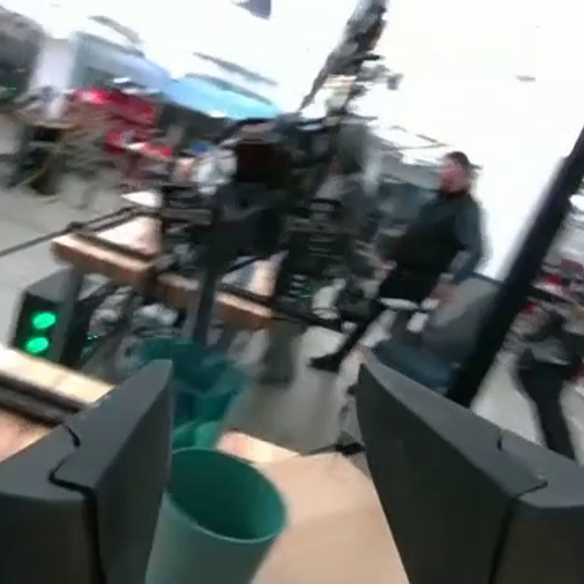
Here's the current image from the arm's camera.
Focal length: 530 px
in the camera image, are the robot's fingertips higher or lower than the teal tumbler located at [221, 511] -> higher
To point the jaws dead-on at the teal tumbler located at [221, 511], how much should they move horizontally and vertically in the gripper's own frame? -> left: 0.6 in, then down: 8.4 in
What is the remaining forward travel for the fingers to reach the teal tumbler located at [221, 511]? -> 7.8 in
